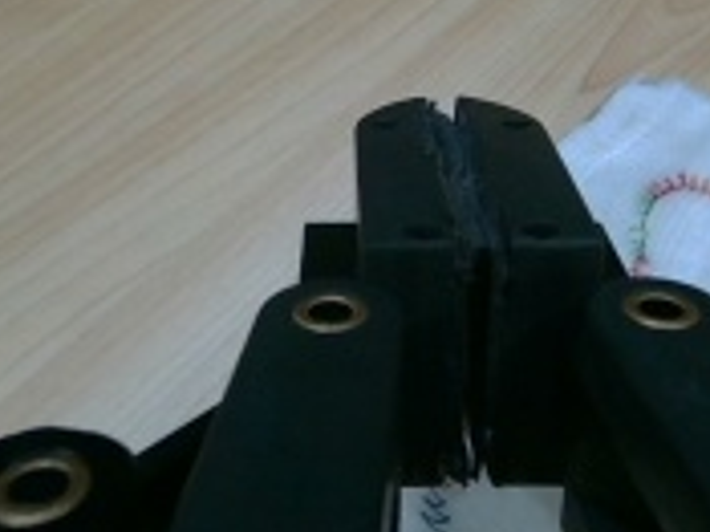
### is pixel (622,294) more distant from the lens than pixel (172,270)
(yes/no)
no

### Depth-wise, which is further back, pixel (379,156) or pixel (395,83)?
pixel (395,83)

### I'm trying to tell which is farther from the camera, pixel (695,71) or pixel (570,326).
pixel (695,71)

